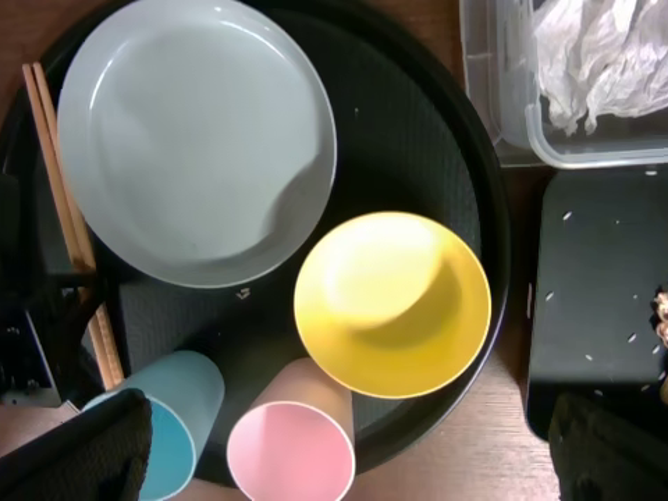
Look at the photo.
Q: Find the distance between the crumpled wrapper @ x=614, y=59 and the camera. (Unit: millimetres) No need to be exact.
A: 248 millimeters.
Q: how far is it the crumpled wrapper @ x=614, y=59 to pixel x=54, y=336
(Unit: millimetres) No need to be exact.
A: 345 millimeters.
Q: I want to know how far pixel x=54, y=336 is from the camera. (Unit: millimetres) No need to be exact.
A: 246 millimeters.
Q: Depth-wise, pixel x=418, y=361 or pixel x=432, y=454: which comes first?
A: Pixel x=418, y=361.
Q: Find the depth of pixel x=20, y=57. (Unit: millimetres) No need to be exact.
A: 321 millimeters.
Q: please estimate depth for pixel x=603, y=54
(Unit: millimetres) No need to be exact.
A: 251 millimeters.
